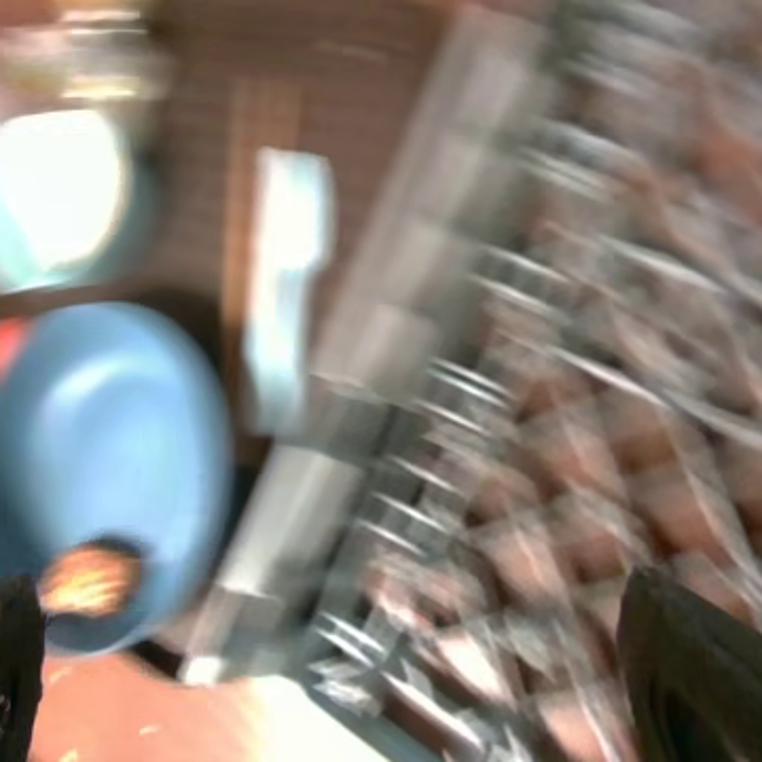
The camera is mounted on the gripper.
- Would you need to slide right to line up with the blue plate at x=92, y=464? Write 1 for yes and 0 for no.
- 0
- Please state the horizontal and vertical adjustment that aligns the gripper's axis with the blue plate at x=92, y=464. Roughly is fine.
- left: 6 in / down: 7 in
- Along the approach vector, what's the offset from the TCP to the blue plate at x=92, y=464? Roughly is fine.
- ~12 in
